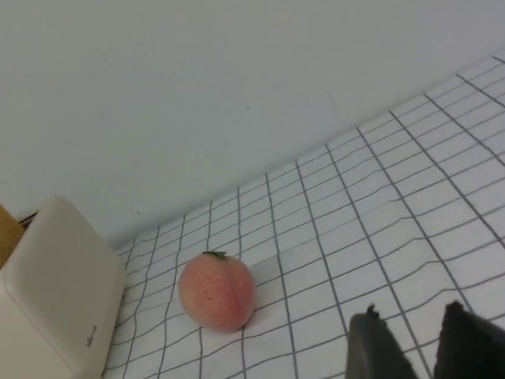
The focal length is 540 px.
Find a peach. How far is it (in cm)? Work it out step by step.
Pixel: (216, 284)
Edges: (181, 273), (253, 309)
Size in the image = √((253 − 181)² + (309 − 273)²) = 80 px
Physical size ≈ 7.5 cm
Distance = focal length × physical size ÷ size in the image = 540 × 7.5 ÷ 80 = 50.6 cm
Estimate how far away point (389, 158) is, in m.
0.64
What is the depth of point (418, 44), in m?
0.72
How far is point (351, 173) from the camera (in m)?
0.66
